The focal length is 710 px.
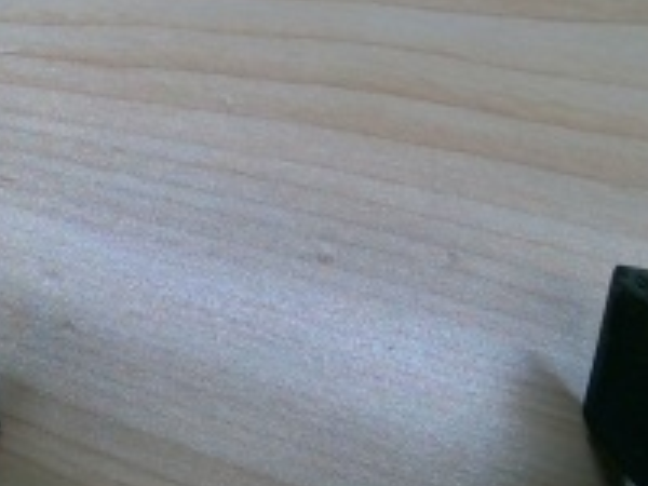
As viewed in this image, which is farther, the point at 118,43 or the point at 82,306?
the point at 118,43

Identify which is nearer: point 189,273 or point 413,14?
point 189,273

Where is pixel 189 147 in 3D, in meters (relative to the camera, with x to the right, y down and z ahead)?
(-0.023, -0.016, 0.118)

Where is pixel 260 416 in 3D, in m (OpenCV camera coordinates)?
(-0.009, 0.024, 0.097)

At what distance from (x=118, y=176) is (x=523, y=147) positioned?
6.8 centimetres

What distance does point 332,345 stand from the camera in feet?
0.34

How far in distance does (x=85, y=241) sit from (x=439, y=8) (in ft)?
0.27

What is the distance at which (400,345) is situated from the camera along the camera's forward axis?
4.15 inches

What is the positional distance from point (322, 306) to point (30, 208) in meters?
0.05

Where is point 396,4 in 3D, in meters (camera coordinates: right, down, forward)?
(0.013, -0.045, 0.139)

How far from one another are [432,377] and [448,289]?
15 millimetres

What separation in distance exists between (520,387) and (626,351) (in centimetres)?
2.1

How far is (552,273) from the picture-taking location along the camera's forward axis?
4.50 inches

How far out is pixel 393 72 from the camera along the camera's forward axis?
13.1 cm

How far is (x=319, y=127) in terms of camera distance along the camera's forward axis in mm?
123

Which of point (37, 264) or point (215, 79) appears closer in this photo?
point (37, 264)

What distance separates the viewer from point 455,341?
0.350ft

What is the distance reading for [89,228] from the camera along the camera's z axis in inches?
4.26

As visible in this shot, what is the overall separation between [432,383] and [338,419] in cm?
1.5

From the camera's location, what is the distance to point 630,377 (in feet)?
0.28

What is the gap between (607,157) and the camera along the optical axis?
127 millimetres
